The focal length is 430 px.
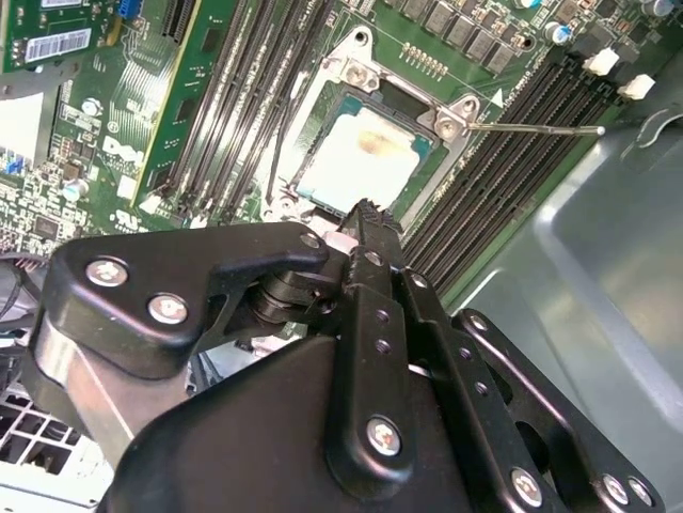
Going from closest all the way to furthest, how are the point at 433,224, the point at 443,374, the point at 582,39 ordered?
the point at 443,374, the point at 582,39, the point at 433,224

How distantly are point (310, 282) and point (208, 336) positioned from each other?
0.029 m

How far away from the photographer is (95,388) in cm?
6.4

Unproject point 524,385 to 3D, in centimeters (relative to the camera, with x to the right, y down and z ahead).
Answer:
(4.5, 3.2, 10.3)

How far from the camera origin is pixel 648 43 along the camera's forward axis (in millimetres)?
174

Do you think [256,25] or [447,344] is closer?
[447,344]

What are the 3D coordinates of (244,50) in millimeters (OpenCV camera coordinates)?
(-39, -84, 174)

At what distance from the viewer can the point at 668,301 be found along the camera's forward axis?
0.142m

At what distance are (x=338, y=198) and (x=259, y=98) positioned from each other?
5.7cm

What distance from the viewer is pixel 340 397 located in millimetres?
68

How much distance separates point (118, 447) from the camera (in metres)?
0.062

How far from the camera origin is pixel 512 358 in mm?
110

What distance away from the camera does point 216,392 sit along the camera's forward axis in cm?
6.5

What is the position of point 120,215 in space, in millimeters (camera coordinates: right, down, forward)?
(-115, -21, 221)

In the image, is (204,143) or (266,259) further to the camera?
(204,143)

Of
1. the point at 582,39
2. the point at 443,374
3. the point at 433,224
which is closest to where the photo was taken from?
the point at 443,374

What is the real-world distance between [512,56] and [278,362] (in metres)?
0.167

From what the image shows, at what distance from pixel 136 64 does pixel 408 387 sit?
0.178 meters

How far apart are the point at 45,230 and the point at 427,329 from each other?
221 mm

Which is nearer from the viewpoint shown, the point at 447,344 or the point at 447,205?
the point at 447,344

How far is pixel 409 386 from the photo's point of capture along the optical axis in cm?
7.6

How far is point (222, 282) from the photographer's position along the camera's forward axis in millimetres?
88

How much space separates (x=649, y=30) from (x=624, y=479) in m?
0.176
